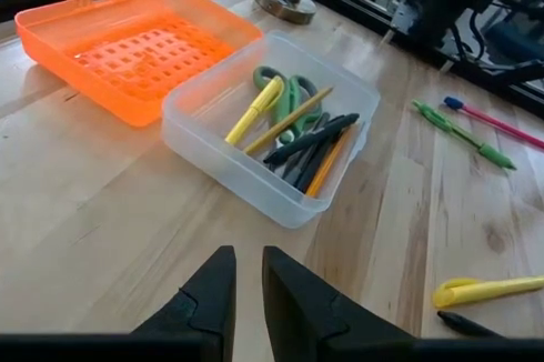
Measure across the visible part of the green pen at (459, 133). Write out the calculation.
Actual span ≈ 14.2 cm
Endpoints: (413, 103), (515, 169)
Span in pixels = √((515 − 413)² + (169 − 103)²) = 121 px
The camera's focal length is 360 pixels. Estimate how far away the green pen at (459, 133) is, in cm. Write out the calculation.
Distance from the camera = focal length × actual span ÷ span in pixels = 360 × 14.2 ÷ 121 = 42.2 cm
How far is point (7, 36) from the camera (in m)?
0.30
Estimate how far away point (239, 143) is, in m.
0.29
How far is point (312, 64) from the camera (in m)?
0.38
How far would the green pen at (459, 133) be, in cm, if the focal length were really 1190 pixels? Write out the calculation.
Distance from the camera = focal length × actual span ÷ span in pixels = 1190 × 14.2 ÷ 121 = 139.7 cm
